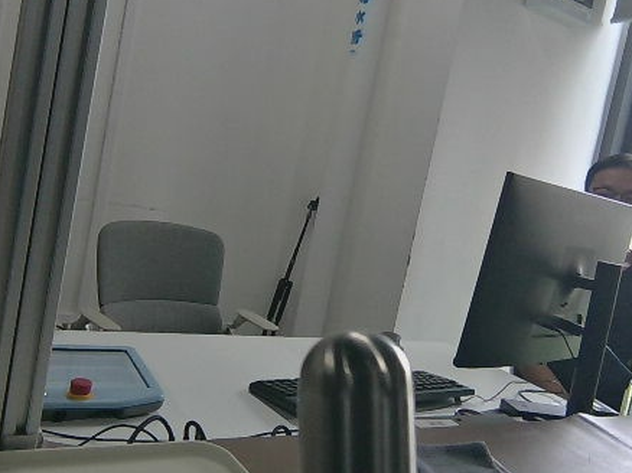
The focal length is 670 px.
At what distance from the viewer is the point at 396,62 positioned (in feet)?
8.442

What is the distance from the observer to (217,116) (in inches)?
107.20

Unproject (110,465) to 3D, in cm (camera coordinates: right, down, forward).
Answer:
(-18.1, 20.2, 58.9)

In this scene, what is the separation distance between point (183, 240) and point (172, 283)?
14.5 cm

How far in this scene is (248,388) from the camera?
116.2cm

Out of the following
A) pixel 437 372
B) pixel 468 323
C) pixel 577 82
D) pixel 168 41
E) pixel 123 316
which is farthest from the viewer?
pixel 577 82

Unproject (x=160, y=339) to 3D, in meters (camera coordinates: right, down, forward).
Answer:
(-0.314, 0.209, 1.355)

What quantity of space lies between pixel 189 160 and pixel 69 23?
86.42 inches

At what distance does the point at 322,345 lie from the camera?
115 millimetres

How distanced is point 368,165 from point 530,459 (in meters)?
1.915

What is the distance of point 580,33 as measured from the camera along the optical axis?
272.3cm

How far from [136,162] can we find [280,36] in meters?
0.801

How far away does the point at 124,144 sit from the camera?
2.546m

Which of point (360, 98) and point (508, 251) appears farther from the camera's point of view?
point (360, 98)

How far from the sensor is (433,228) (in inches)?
98.07

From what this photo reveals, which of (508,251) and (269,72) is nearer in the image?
(508,251)

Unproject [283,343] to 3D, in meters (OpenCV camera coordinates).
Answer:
(-0.073, 0.241, 1.505)

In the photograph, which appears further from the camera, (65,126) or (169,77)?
(169,77)

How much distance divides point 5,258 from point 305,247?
248.1cm

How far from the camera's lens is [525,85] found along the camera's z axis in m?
2.612

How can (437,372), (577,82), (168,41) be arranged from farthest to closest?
(577,82)
(168,41)
(437,372)

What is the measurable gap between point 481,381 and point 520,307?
428 mm

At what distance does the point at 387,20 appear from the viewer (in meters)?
2.601
